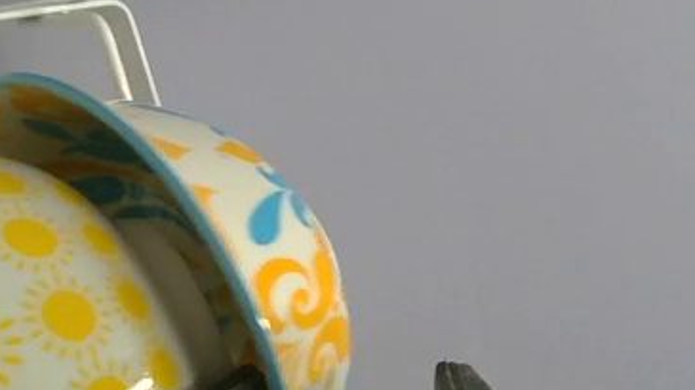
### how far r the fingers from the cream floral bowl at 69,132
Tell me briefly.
About 7.6 cm.

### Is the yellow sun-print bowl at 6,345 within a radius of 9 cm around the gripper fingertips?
Yes.

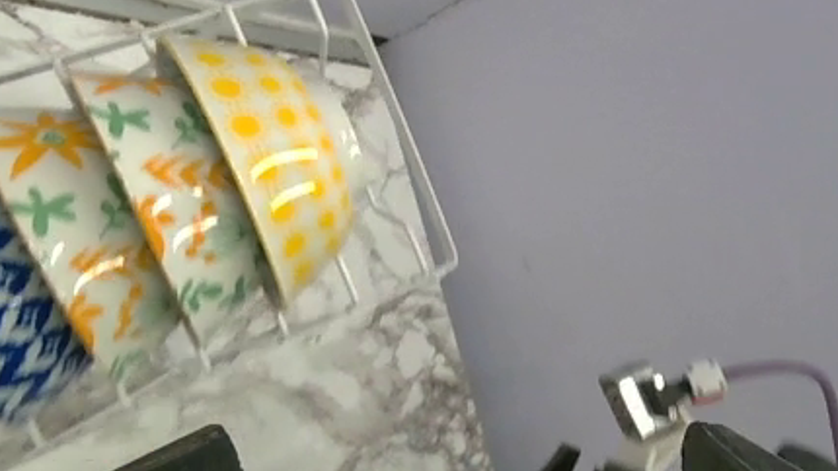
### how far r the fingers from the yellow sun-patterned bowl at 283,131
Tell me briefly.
About 18.1 cm.

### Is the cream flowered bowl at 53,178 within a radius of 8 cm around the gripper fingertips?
No.

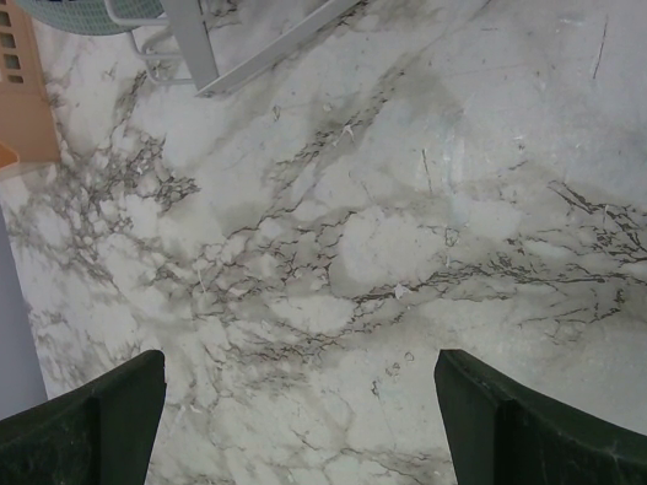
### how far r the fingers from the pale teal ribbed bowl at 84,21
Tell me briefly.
About 20.2 cm.

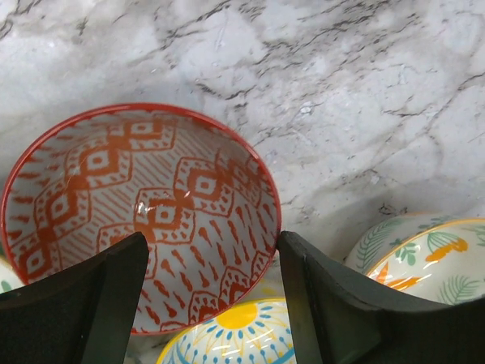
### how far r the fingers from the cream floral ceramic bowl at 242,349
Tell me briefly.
About 14.5 cm.

